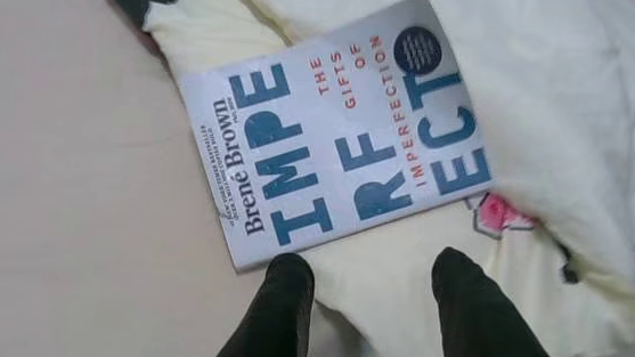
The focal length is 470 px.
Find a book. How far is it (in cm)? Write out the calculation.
Location: (339, 135)
Edge pixels: (206, 174), (466, 88)
Span in pixels = √((466 - 206)² + (174 - 88)²) = 274 px
Physical span ≈ 18.9 cm
Depth = focal length · physical span / span in pixels = 470 · 18.9 / 274 = 32.4 cm
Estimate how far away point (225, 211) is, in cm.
32.5
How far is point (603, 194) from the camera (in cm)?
32.3
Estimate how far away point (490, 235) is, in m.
0.33
